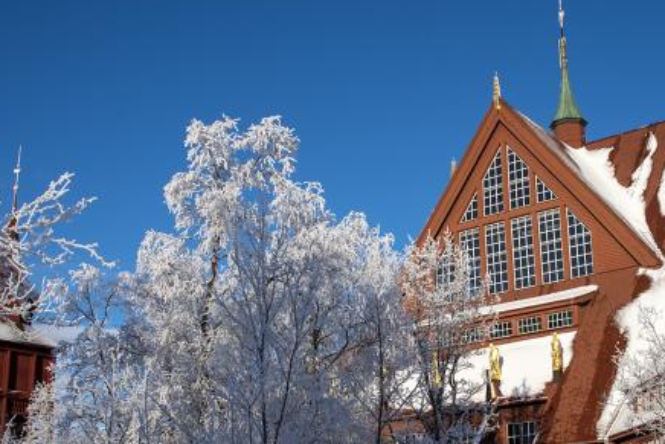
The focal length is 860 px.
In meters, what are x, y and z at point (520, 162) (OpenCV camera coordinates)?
(7.74, -2.43, 35.15)

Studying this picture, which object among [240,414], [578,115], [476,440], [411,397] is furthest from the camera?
[578,115]

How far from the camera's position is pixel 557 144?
121 feet

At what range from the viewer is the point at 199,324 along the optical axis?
64.5 feet

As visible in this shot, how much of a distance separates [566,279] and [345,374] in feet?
45.6

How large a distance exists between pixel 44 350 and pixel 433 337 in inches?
1447

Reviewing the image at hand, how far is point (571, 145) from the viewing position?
41997 mm

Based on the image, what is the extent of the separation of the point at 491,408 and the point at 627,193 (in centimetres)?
1392

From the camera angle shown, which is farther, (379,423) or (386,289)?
(386,289)

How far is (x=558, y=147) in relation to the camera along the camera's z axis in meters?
36.5

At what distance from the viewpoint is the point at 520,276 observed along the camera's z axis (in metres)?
33.0

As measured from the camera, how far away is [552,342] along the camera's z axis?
29.0 metres

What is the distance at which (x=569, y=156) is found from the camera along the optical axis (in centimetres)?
3669

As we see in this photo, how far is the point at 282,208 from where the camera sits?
1871 cm

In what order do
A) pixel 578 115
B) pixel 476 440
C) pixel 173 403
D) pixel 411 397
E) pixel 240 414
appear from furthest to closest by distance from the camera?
pixel 578 115, pixel 476 440, pixel 411 397, pixel 173 403, pixel 240 414

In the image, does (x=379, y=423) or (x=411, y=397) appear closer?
(x=379, y=423)

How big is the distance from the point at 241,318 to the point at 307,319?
1.14 m

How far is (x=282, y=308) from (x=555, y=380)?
16.1 m

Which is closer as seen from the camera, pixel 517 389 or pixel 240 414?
pixel 240 414

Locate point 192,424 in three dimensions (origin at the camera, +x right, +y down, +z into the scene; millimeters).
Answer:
(-2681, 3915, 16563)

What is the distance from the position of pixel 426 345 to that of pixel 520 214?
11493mm

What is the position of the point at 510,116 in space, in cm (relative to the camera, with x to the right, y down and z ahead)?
(738, -434, 3568)

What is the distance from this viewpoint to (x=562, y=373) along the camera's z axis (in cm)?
2853
